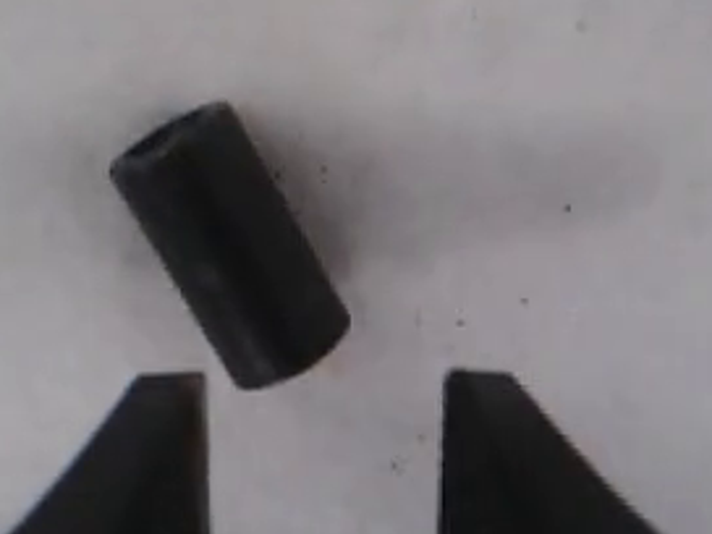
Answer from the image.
Camera distance of pixel (85, 268)? Answer in a sentence.
Seen from the camera, pixel (85, 268) lies at a depth of 6.8 inches.

I'd like the distance from the camera to pixel (265, 90). Answer in a sentence.
Looking through the camera, pixel (265, 90) is about 6.8 inches away.

Give me the range from the camera to pixel (357, 490). Answer in a sentence.
The distance from the camera to pixel (357, 490) is 7.4 inches.

Tell me how far into the scene pixel (511, 92) sits, measured from the camera. Answer in a sentence.
The z-distance from the camera to pixel (511, 92) is 7.1 inches.

Depth to pixel (451, 40), please. Answer in a sentence.
From where the picture was taken, pixel (451, 40) is about 6.9 inches away.

Need depth of pixel (399, 71) from the camera. Answer in a sentence.
The z-distance from the camera to pixel (399, 71) is 6.9 inches.

Depth of pixel (205, 163) from the viewer? Answer in a sentence.
Pixel (205, 163) appears at a camera distance of 6.2 inches.

Distance of pixel (511, 92) relative to pixel (357, 490)? Answer in a sentence.
The actual distance between pixel (357, 490) and pixel (511, 92) is close to 2.4 inches.

